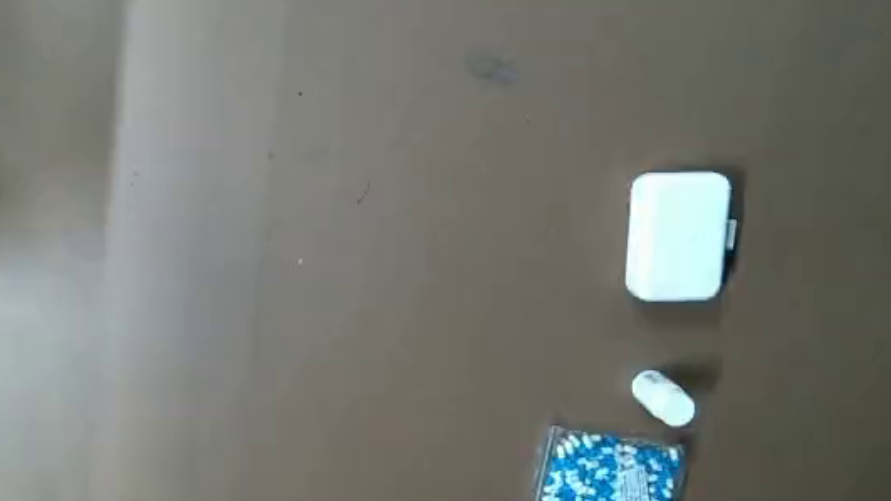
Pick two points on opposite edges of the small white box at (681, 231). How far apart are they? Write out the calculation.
Actual size ~ 10.8 cm
Edge pixels: (681, 171), (681, 300)
Size in pixels = 300 - 171 = 129 px
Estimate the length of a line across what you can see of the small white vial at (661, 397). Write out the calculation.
Actual size ~ 6.0 cm
Edge pixels: (638, 374), (688, 423)
Size in pixels = sqrt((688 - 638)**2 + (423 - 374)**2) = 70 px
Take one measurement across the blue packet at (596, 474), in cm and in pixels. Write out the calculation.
Actual size ~ 13.9 cm
Edge pixels: (541, 467), (682, 487)
Size in pixels = sqrt((682 - 541)**2 + (487 - 467)**2) = 142 px
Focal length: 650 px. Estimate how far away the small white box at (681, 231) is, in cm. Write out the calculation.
Distance from the camera = focal length * actual size / size in pixels = 650 * 10.8 / 129 = 54.4 cm
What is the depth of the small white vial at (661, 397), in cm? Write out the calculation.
Distance from the camera = focal length * actual size / size in pixels = 650 * 6.0 / 70 = 55.7 cm
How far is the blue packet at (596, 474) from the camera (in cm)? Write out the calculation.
Distance from the camera = focal length * actual size / size in pixels = 650 * 13.9 / 142 = 63.6 cm
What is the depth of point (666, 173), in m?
0.538
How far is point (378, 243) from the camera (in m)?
0.567
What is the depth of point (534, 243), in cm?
57.0
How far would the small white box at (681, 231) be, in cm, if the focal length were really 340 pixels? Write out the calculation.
Distance from the camera = focal length * actual size / size in pixels = 340 * 10.8 / 129 = 28.5 cm
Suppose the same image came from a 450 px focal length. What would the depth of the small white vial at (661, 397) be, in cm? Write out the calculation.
Distance from the camera = focal length * actual size / size in pixels = 450 * 6.0 / 70 = 38.6 cm
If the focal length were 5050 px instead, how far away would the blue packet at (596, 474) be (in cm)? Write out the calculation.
Distance from the camera = focal length * actual size / size in pixels = 5050 * 13.9 / 142 = 494.3 cm
